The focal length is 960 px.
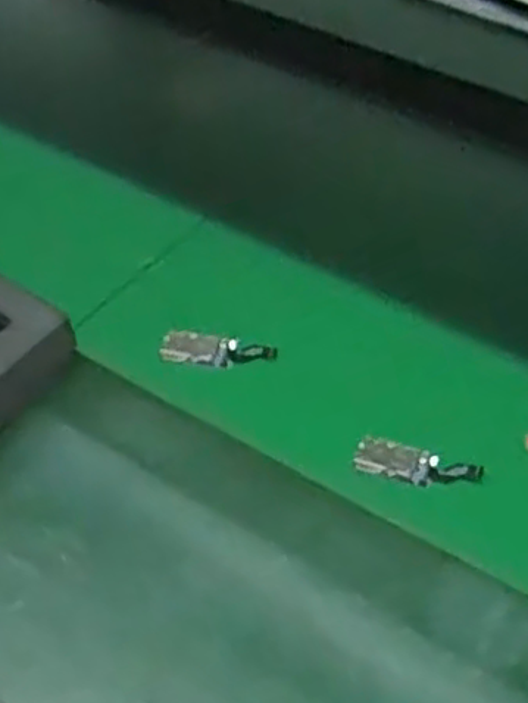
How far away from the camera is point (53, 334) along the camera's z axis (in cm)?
47.3

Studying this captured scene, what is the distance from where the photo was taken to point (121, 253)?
1.921 feet

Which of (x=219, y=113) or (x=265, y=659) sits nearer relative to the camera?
(x=265, y=659)

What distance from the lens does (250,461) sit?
1.482 ft

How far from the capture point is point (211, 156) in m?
0.813

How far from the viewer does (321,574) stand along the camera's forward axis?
1.350 ft

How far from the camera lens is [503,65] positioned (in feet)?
2.437

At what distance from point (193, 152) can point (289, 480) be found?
0.436 m

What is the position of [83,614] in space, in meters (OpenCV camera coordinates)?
(-0.079, 0.115, 0.405)

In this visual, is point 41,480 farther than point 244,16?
No

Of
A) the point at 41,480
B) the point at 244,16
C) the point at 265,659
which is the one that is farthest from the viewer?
the point at 244,16

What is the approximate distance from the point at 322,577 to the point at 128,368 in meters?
0.173

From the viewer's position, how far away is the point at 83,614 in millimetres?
405

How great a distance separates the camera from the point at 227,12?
78.8cm

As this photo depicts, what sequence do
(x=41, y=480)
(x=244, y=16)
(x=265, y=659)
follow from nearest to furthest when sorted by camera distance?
1. (x=265, y=659)
2. (x=41, y=480)
3. (x=244, y=16)

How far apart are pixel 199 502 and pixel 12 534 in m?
0.088

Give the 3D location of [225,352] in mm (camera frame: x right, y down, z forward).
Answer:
(-21, 3, 516)

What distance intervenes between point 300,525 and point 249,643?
64 mm

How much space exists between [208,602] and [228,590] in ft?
0.034

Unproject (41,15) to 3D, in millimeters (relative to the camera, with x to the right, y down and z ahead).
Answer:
(-177, -259, 822)

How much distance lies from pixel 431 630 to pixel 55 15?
617 millimetres

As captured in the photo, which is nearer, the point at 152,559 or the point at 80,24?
the point at 152,559

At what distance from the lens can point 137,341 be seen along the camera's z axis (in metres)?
0.534
